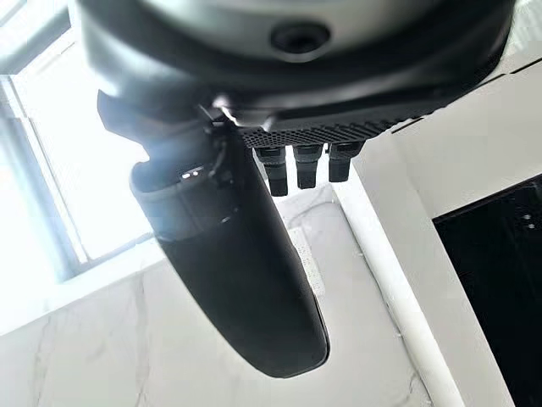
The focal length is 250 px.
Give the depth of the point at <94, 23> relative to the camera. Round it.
The point at <94, 23> sits about 4 centimeters away.
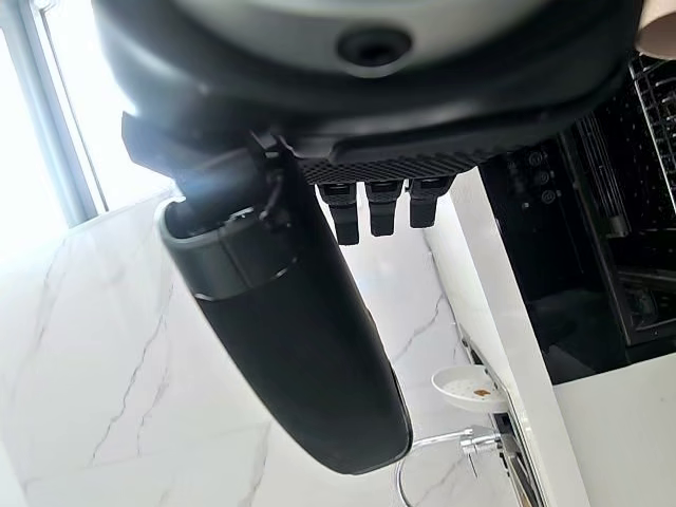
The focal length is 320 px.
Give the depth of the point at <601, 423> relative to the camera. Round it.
The point at <601, 423> sits about 40 centimeters away.
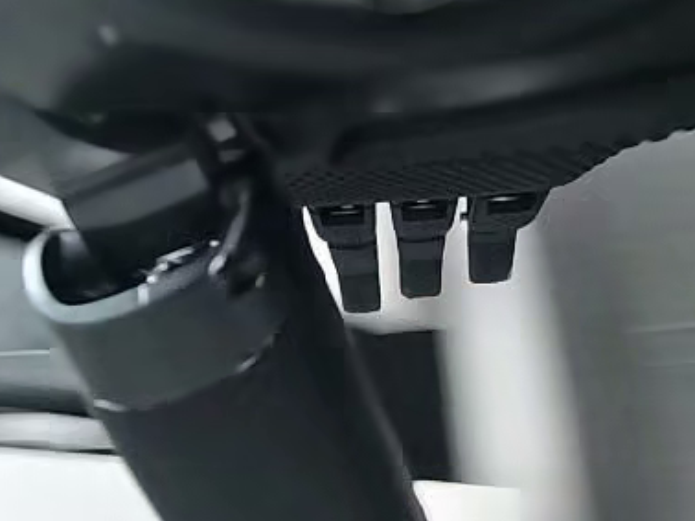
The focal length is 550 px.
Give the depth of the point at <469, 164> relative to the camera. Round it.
The point at <469, 164> sits about 8 centimeters away.
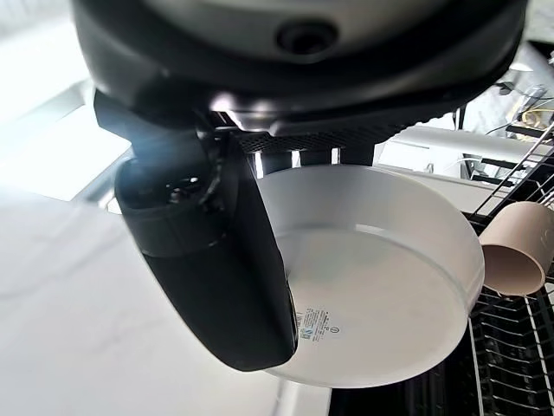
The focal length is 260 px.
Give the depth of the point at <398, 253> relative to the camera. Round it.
The point at <398, 253> sits about 9 centimeters away.
